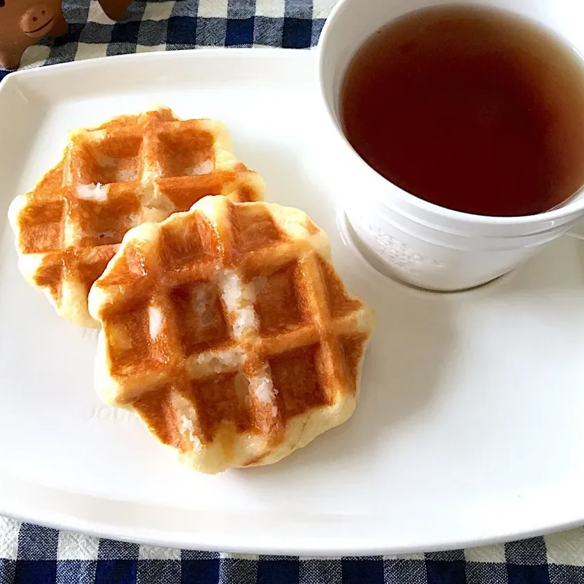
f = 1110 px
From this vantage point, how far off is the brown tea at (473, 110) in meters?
approximately 0.342 m
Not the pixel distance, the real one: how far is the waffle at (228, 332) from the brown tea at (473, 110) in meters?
approximately 0.101 m
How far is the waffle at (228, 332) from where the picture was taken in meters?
approximately 0.329 m
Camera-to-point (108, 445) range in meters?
approximately 0.327 m
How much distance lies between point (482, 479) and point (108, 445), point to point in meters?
approximately 0.110 m
